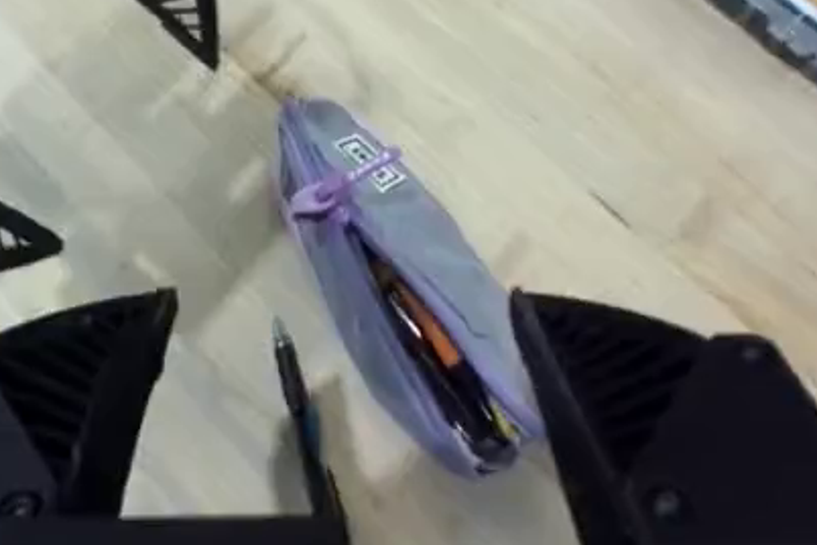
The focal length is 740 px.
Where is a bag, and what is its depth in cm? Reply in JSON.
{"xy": [415, 297], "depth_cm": 34.8}
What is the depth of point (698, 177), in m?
0.430
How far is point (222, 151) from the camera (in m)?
0.469
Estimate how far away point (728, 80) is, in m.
0.441
